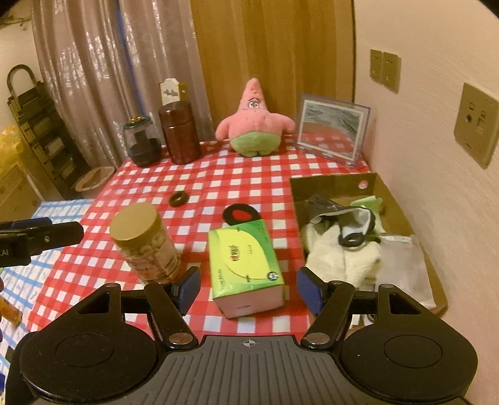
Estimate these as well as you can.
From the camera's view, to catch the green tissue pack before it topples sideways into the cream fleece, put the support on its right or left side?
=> right
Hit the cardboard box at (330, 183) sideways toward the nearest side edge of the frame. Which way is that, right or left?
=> right
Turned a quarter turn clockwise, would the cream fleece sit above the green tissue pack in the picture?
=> no
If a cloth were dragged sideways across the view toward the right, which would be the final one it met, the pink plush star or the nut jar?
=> the pink plush star
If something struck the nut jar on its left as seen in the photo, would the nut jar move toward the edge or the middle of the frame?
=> the middle
